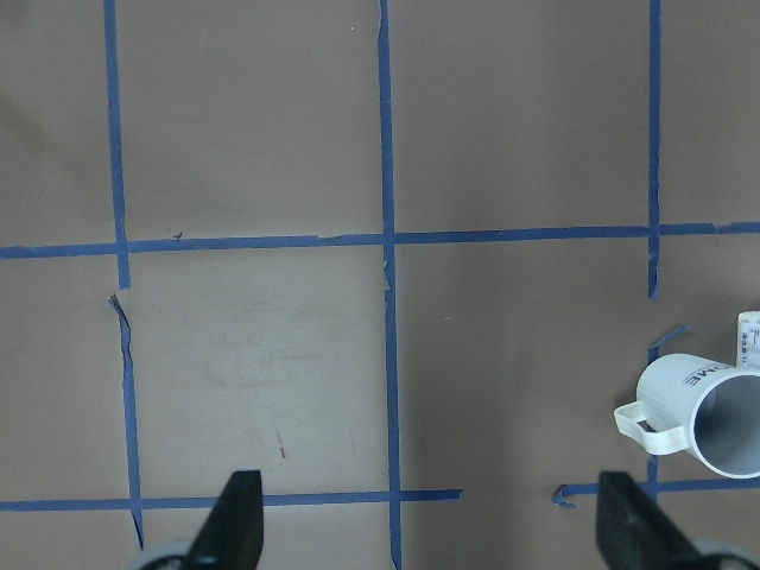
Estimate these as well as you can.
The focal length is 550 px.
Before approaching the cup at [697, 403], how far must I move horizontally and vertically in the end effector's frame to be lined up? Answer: right: 0.222 meters, down: 0.058 meters
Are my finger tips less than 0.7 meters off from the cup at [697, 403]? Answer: yep
